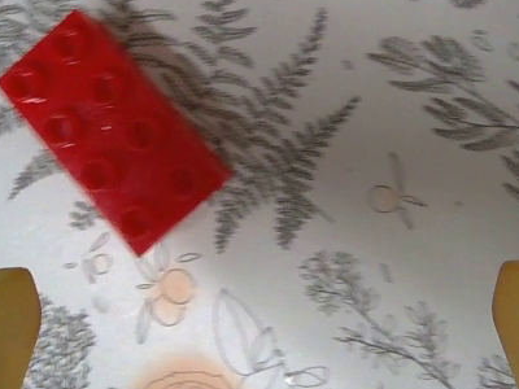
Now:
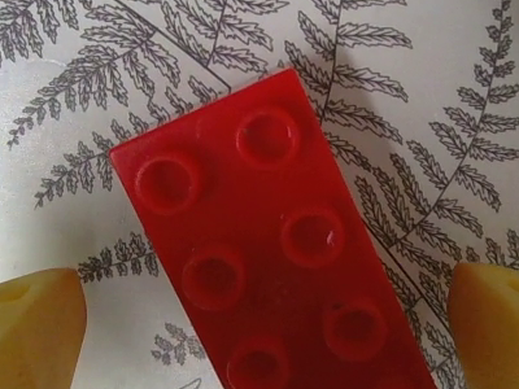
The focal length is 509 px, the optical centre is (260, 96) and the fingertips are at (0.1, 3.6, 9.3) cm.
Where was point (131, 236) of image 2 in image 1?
[40, 152]
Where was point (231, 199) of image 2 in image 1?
[59, 84]
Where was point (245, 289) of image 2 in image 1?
[75, 129]
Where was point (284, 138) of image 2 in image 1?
[78, 43]
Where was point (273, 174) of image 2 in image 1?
[75, 63]
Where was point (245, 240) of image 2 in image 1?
[71, 103]
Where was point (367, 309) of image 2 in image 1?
[146, 121]
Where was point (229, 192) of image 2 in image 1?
[57, 81]
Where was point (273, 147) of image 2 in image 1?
[72, 49]
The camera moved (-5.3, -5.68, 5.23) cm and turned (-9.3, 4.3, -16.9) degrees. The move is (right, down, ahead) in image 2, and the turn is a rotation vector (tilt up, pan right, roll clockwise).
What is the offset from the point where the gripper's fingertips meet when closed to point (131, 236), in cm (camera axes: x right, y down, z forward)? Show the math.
Match in image 1: (40, 152)
Lens distortion: small
With the camera's turn undone = (40, 152) rotated by (9.3, -4.3, 16.9) degrees = (-3, -4)
Parallax in y = -4 - 236 = -240 px
Pixels from centre = -4 - 96 = -100 px
Depth = (focal length * move down - pixels from centre * move ahead) / parallax = (509 * (-5.68) - (-100) * 5.23) / (-240) = (-2891.12 - (-523)) / (-240) = -2368.12 / (-240) = 9.9 cm
Right of the camera = (x - centre x) * depth / focal length = (131 - 260) * 9.9 / 509 = -2.5 cm
Down from the camera = (y - centre y) * depth / focal length = (236 - 96) * 9.9 / 509 = 2.7 cm
From the fingertips = (right, down, depth) - fingertips = (-2.5, 2.7, 9.9) - (0.1, 3.6, 9.3) = (-2.6, -0.9, 0.6) cm
Is that point where the fingertips would close? maybe
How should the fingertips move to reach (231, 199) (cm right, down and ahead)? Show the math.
Match in image 1: (59, 84)
Lens distortion: small
With the camera's turn undone = (59, 84) rotated by (9.3, -4.3, 16.9) degrees = (33, -68)
Parallax in y = -68 - 199 = -267 px
Pixels from centre = -68 - 96 = -164 px
Depth = (focal length * move down - pixels from centre * move ahead) / parallax = (509 * (-5.68) - (-164) * 5.23) / (-267) = (-2891.12 - (-857.72)) / (-267) = -2033.4 / (-267) = 7.6 cm
Right of the camera = (x - centre x) * depth / focal length = (231 - 260) * 7.6 / 509 = -0.4 cm
Down from the camera = (y - centre y) * depth / focal length = (199 - 96) * 7.6 / 509 = 1.5 cm
From the fingertips = (right, down, depth) - fingertips = (-0.4, 1.5, 7.6) - (0.1, 3.6, 9.3) = (-0.5, -2.1, -1.7) cm
Is that point where the fingertips would close? no
